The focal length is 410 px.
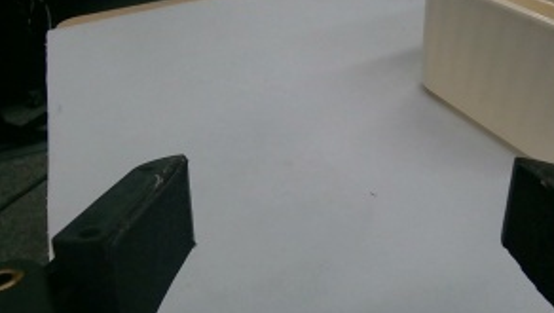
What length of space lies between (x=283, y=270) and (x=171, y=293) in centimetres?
5.6

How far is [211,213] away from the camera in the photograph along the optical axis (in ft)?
0.80

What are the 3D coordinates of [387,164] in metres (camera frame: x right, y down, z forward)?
(0.073, 0.005, 0.263)

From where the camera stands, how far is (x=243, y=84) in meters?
0.34

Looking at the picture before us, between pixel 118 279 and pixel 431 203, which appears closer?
pixel 118 279

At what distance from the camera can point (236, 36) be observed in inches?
16.19

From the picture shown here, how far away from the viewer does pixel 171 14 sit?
0.46 metres

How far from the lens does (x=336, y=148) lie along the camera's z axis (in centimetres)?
27.7

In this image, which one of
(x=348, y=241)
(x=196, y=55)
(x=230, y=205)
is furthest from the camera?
(x=196, y=55)

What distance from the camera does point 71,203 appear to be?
25.8cm

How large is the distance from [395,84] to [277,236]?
0.573ft

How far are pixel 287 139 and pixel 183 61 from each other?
0.15 meters

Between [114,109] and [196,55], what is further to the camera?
[196,55]

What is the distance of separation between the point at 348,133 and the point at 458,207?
91 millimetres

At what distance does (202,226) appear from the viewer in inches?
9.33

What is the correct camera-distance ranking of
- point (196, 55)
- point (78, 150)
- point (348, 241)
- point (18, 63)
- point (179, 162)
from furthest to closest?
1. point (18, 63)
2. point (196, 55)
3. point (78, 150)
4. point (348, 241)
5. point (179, 162)

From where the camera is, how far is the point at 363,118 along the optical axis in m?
0.30

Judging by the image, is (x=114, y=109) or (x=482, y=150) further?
(x=114, y=109)

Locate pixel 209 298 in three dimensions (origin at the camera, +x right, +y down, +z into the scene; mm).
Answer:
(-32, 69, 203)

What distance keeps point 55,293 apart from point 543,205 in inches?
3.65

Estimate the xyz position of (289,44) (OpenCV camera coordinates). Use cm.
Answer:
(1.3, -10.7, 39.4)

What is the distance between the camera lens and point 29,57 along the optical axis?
1382mm

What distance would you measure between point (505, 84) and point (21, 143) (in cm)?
146.4
